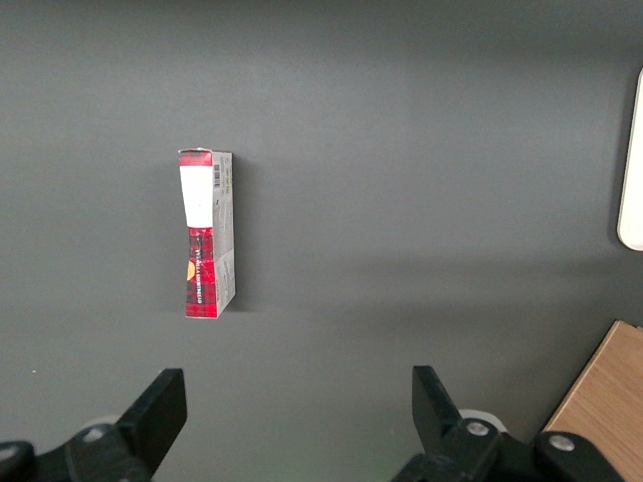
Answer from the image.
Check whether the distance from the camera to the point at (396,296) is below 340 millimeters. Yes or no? No
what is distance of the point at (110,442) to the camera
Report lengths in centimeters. 9.4 centimeters
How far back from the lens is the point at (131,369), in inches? 23.5 inches
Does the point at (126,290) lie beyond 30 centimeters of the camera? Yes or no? Yes
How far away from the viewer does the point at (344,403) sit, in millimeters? 613 millimeters
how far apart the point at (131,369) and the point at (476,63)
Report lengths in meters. 0.660 meters
